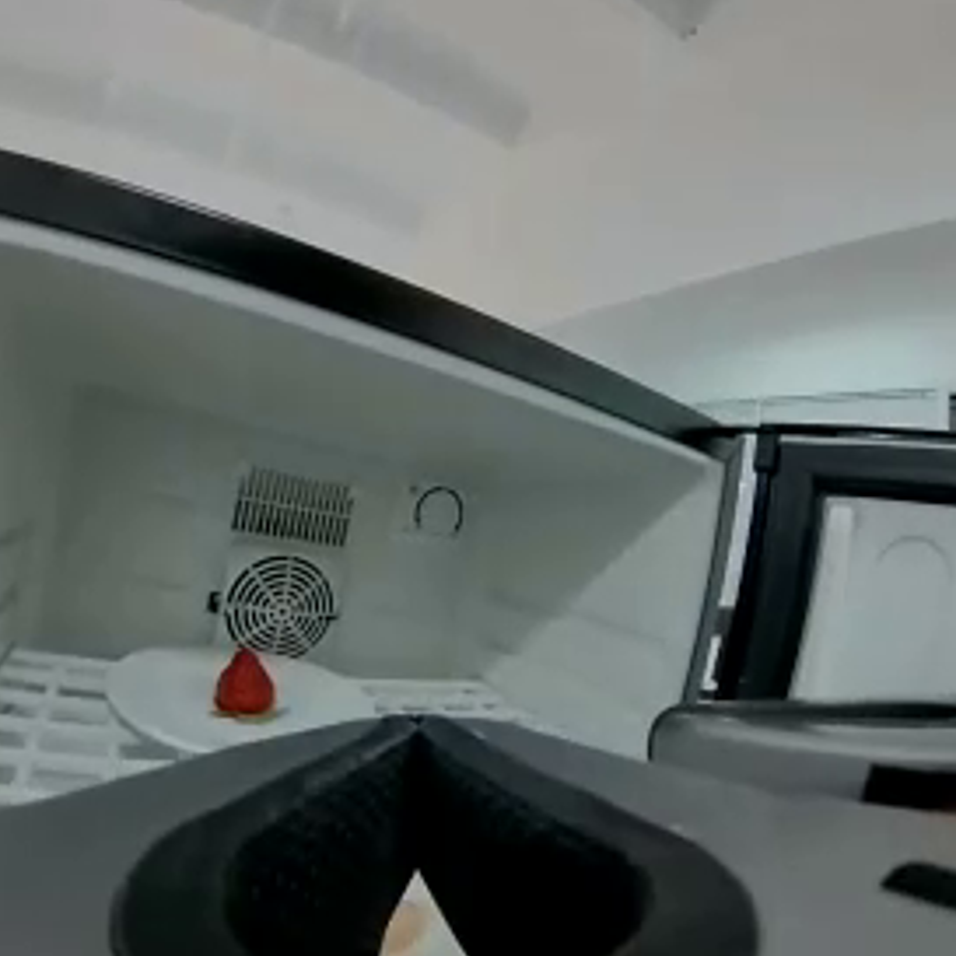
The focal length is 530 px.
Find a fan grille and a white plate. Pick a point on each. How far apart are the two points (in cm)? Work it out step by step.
Fan grille: pixel (281, 607), depth ≈ 36.1 cm
White plate: pixel (162, 688), depth ≈ 27.5 cm
Gap in the image plane ≈ 5.8 cm
Depth gap = 36.1 − 27.5 = 8.6 cm
Straight-line distance = √(gap in the image plane² + depth gap²) = √(5.8² + 8.6²) = 10.4 cm
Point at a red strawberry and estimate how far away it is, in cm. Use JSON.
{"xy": [243, 695], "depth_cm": 26.8}
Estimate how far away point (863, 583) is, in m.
0.210
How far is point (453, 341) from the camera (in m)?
0.194
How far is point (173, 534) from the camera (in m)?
0.338
